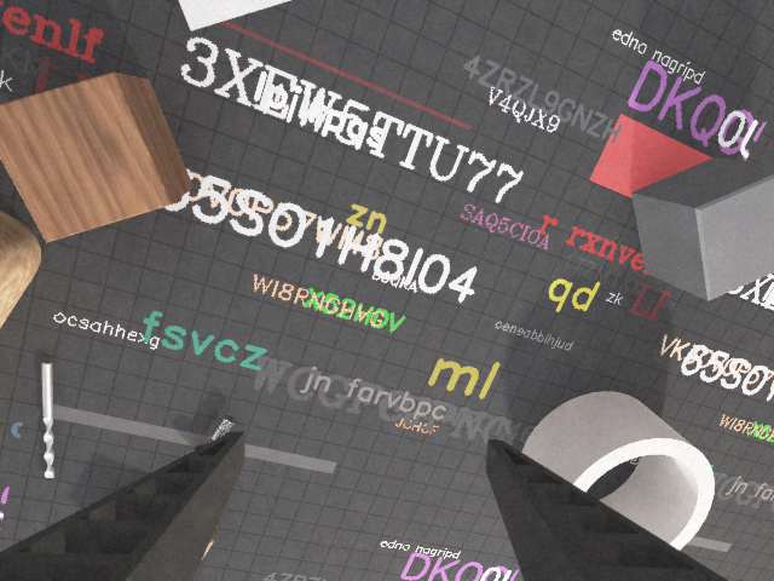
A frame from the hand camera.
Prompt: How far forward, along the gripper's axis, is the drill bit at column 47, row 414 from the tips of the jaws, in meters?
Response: About 0.075 m

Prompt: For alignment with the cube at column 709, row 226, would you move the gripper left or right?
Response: Right

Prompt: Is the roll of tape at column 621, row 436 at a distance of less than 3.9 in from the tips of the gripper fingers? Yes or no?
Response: No

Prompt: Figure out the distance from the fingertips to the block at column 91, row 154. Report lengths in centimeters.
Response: About 14.1 cm

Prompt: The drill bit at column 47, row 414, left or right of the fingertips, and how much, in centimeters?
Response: Left: 15.8 cm

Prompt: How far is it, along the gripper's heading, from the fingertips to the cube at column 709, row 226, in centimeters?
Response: About 6.1 cm

